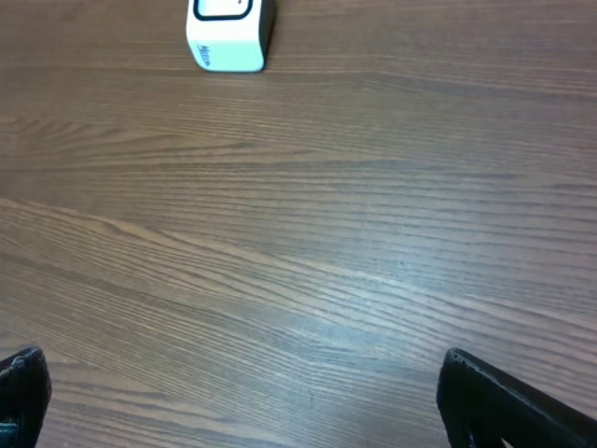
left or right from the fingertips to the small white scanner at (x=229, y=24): Left.
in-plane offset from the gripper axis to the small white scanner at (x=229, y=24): Left 1.6 centimetres, then up 8.6 centimetres.
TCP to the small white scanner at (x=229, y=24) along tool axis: 42.3 centimetres.
